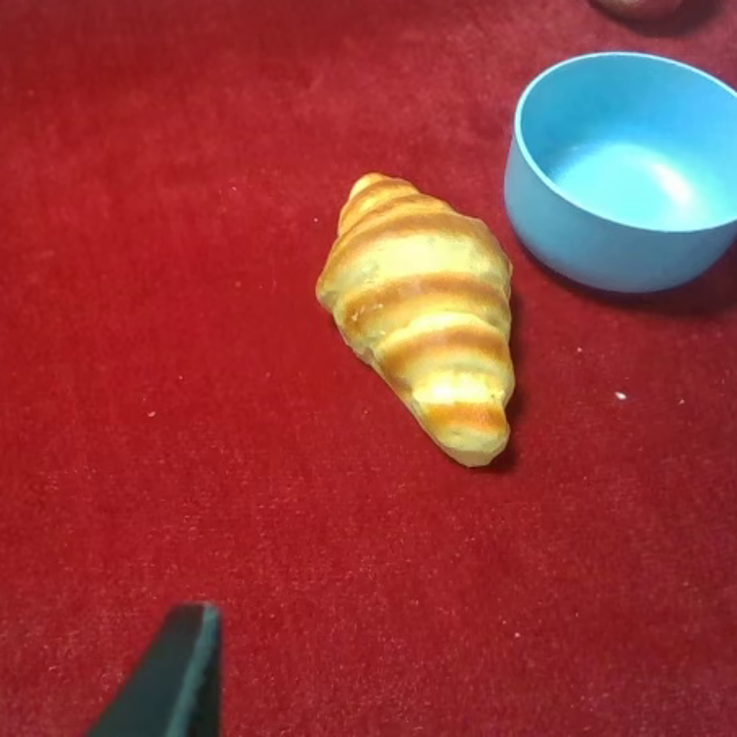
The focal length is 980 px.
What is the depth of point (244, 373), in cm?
40.3
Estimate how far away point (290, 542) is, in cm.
36.3
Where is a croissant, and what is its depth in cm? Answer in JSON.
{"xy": [422, 316], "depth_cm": 37.8}
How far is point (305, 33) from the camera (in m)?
0.528
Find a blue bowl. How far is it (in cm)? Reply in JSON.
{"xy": [638, 170], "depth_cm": 46.0}
